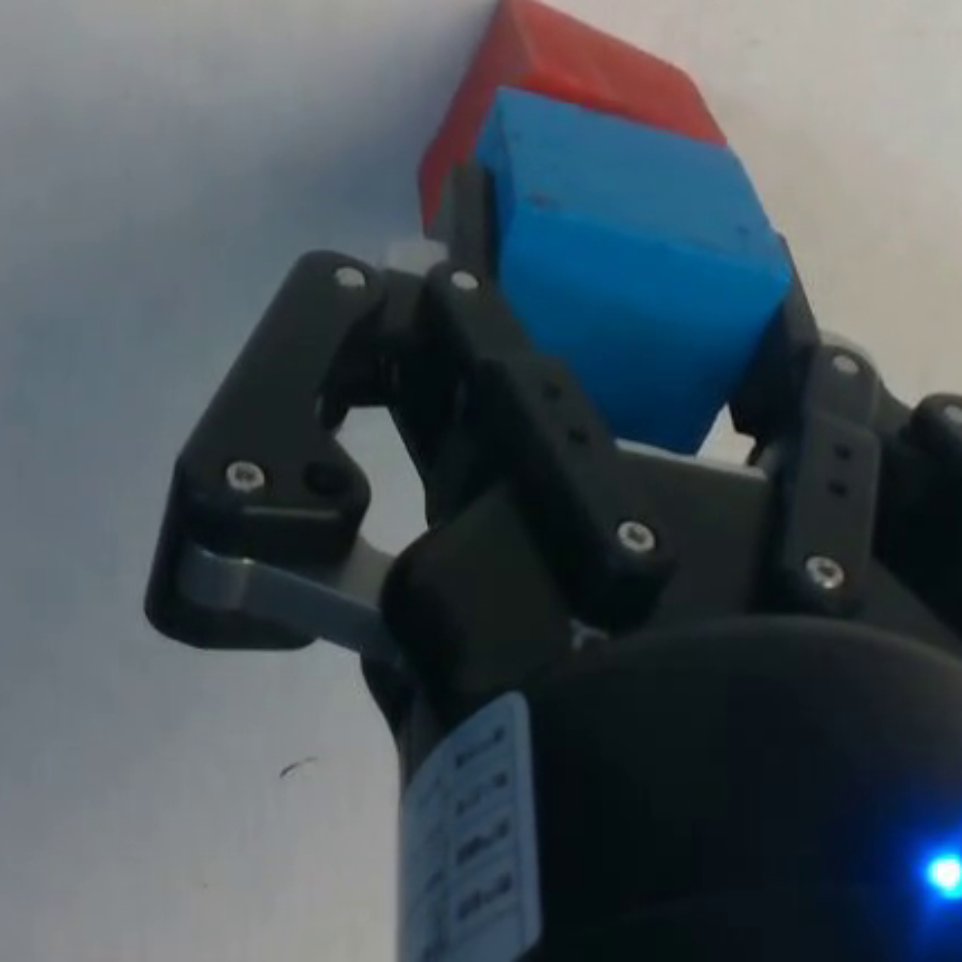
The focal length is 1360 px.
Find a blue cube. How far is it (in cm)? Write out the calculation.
Pixel: (643, 251)
Edges: (501, 244), (770, 318)
Span in the image = √((770 - 501)² + (318 - 244)²) = 279 px
Real span ≈ 4.5 cm
Distance from the camera = focal length × real span / span in the image = 1360 × 4.5 / 279 = 21.9 cm
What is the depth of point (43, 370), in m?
0.361
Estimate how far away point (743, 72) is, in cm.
32.5
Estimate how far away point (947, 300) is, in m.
0.365
